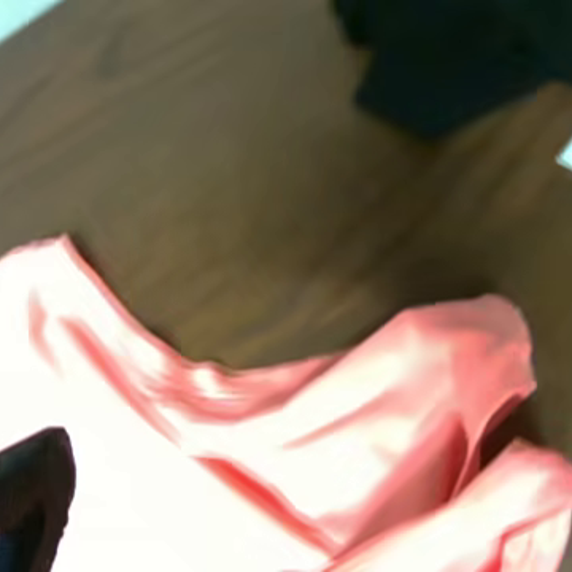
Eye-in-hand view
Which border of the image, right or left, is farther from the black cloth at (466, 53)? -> Left
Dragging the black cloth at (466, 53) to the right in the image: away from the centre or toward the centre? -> Away from the centre
